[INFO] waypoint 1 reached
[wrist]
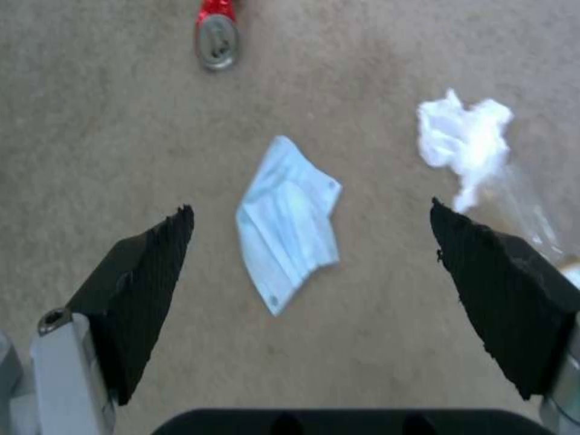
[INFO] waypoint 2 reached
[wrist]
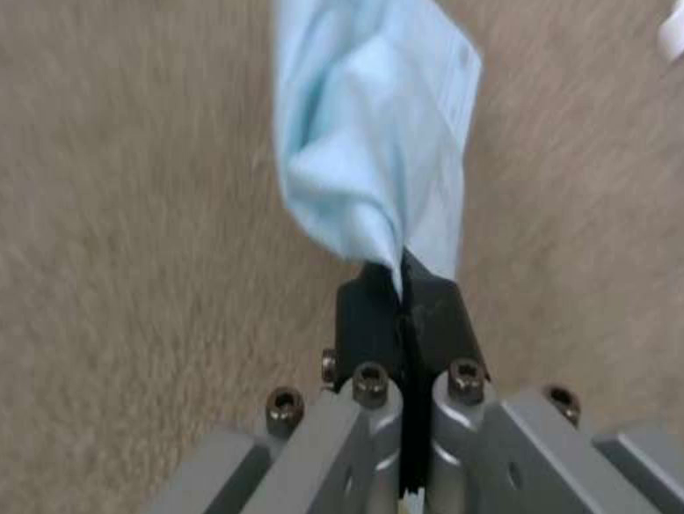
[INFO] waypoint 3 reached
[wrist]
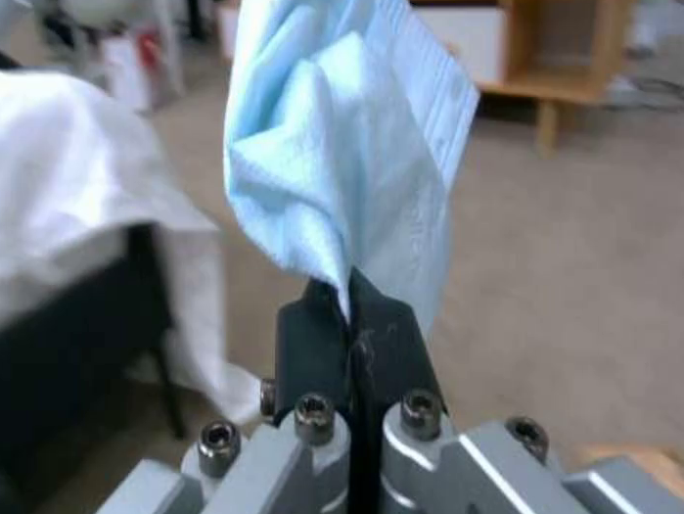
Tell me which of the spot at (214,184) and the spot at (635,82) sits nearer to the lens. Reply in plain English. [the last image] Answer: It's the spot at (214,184).
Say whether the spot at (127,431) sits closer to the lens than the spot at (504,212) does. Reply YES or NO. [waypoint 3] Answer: YES
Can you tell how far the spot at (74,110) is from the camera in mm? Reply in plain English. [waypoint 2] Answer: Roughly 168 millimeters.
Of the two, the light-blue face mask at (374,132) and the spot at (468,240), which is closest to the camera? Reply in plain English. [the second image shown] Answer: The closer one is the light-blue face mask at (374,132).
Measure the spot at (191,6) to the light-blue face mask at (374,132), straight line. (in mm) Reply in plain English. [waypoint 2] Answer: 103 millimeters or so.
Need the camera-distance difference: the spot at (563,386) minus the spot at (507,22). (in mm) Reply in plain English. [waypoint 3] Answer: -687 millimeters, approximately.
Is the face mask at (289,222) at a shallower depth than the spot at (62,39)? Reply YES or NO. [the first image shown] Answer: YES
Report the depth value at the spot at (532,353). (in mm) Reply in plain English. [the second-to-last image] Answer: It's 151 millimeters away.
